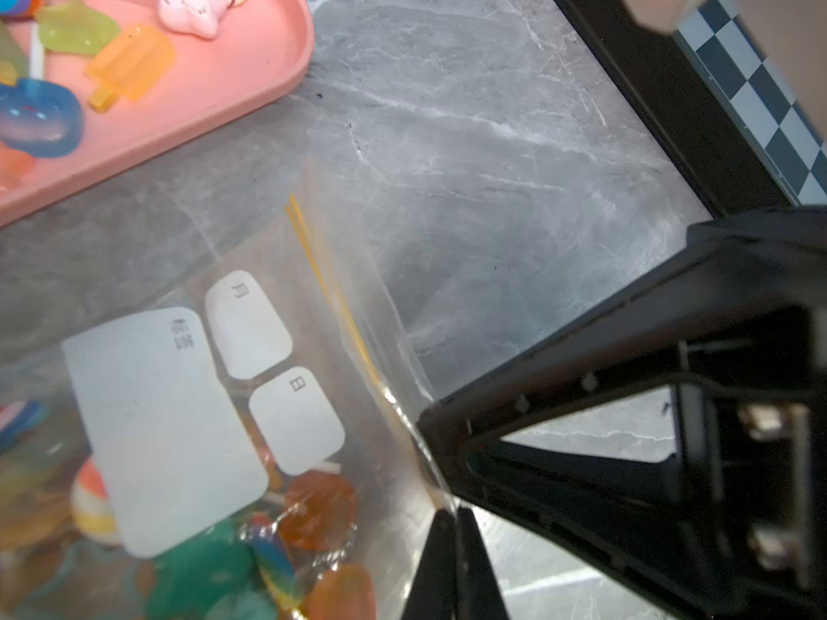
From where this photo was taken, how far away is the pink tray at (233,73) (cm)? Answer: 14.0 centimetres.
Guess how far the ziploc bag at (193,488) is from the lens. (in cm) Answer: 9.1 centimetres.
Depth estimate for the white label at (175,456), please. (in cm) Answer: 9.2 centimetres.
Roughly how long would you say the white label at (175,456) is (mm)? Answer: 56 millimetres.
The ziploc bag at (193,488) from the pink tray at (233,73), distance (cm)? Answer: 13.8 centimetres.
